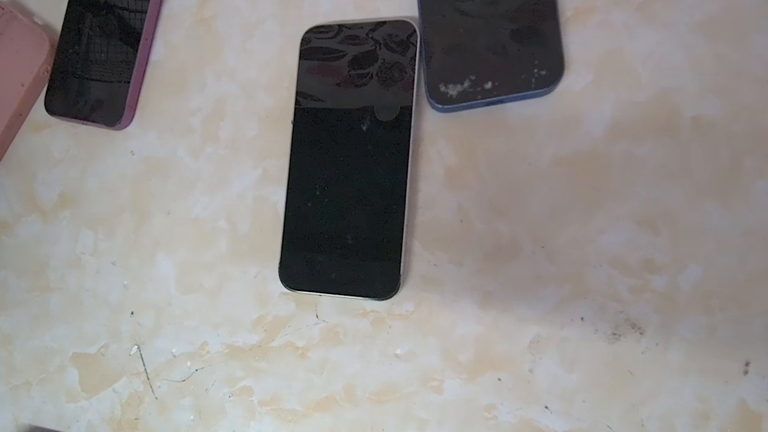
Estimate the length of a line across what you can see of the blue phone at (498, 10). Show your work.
True size ≈ 7.2 cm
Edge pixels: (419, 17), (558, 5)
Size in the image = sqrt((558 - 419)^2 + (17 - 5)^2) = 140 px
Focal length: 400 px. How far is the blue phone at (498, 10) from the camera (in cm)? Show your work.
Depth = focal length * true size / size in the image = 400 * 7.2 / 140 = 20.6 cm
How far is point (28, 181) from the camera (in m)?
0.285
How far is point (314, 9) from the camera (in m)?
0.248
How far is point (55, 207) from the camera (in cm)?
27.7
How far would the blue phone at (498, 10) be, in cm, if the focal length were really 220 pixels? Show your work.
Depth = focal length * true size / size in the image = 220 * 7.2 / 140 = 11.3 cm
